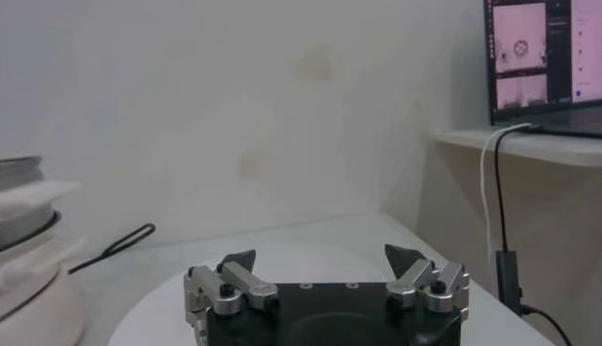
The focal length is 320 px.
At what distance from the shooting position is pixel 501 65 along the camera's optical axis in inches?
24.45

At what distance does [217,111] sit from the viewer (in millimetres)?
632

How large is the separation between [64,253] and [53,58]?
42.9cm

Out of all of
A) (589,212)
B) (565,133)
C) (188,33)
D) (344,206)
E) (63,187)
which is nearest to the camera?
(63,187)

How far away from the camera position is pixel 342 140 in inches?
26.91

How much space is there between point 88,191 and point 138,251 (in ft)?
0.489

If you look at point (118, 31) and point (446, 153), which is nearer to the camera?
point (118, 31)

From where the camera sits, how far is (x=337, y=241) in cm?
59.0

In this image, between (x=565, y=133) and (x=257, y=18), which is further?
(x=257, y=18)

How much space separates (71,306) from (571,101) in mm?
929

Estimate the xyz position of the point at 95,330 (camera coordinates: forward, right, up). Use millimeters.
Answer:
(402, -260, -200)

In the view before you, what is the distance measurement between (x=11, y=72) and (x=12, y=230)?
430 millimetres

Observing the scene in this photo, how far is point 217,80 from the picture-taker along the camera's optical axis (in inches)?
24.48

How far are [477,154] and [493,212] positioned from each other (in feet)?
0.492

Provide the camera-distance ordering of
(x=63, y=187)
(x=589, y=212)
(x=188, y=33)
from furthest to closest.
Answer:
(x=589, y=212) → (x=188, y=33) → (x=63, y=187)

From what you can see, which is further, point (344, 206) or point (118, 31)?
point (344, 206)

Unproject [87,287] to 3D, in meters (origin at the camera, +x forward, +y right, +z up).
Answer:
(0.521, -0.350, -0.187)

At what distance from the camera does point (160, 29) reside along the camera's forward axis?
1.937 ft

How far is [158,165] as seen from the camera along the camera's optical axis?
2.073ft

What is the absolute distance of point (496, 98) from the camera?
62.4 cm

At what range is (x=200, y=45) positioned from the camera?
606mm

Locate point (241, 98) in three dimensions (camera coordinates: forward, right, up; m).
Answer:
(0.635, -0.116, 0.146)

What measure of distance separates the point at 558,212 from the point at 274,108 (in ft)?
2.434
